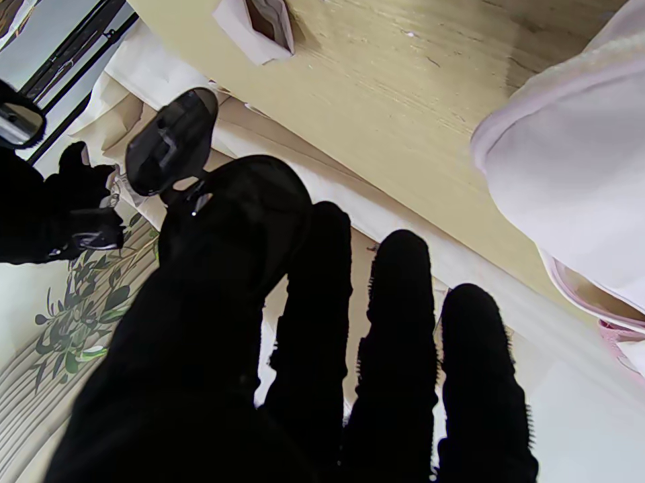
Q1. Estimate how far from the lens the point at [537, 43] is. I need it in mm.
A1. ~212 mm

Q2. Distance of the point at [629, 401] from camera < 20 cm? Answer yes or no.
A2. No

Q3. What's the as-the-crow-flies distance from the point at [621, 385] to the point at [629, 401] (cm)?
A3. ~1.7 cm

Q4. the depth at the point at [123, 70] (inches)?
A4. ~40.5 in

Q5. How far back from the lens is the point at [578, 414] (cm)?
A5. ~42.5 cm

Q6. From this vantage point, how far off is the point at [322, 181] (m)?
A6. ~0.642 m

